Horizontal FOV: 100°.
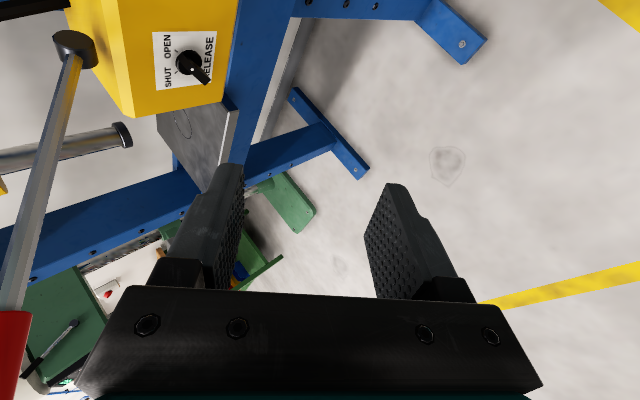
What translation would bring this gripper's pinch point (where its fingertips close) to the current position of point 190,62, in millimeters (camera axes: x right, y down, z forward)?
(-152, -168, 194)

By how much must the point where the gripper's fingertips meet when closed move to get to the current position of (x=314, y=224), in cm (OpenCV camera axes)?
(-3.9, 19.2, 199.8)

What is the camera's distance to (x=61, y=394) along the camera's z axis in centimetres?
421.5

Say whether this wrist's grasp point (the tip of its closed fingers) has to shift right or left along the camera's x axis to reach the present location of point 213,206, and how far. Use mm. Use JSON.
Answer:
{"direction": "left", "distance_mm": 32}

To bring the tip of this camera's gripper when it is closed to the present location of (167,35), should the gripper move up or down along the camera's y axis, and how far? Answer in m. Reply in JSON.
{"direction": "up", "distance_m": 0.190}

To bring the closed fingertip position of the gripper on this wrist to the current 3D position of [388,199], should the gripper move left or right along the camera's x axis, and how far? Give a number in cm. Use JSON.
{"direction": "right", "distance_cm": 3.5}

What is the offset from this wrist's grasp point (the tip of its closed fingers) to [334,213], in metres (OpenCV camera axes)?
(0.107, 0.094, 1.779)

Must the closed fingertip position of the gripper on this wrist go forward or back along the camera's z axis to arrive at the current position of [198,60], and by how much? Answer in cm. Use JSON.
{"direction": "forward", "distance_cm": 21.9}

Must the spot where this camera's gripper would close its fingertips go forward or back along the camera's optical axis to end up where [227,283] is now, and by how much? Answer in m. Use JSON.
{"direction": "back", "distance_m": 0.030}

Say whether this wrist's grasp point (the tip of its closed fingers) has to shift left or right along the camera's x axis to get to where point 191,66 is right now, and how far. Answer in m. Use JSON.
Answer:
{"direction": "left", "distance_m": 0.151}

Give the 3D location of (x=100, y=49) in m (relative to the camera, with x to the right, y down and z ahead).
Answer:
(-0.256, -0.175, 0.314)

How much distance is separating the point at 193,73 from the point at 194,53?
27 mm

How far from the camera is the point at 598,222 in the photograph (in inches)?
37.69

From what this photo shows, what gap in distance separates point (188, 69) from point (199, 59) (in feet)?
0.112

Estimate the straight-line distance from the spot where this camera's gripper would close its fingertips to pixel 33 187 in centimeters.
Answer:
22.3

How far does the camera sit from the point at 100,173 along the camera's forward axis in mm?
1268

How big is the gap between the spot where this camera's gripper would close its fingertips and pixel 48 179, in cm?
22.4

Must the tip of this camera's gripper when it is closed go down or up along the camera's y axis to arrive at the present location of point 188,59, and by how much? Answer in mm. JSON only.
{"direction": "up", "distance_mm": 174}

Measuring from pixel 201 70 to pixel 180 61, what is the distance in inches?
1.12

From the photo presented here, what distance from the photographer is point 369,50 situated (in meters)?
1.260
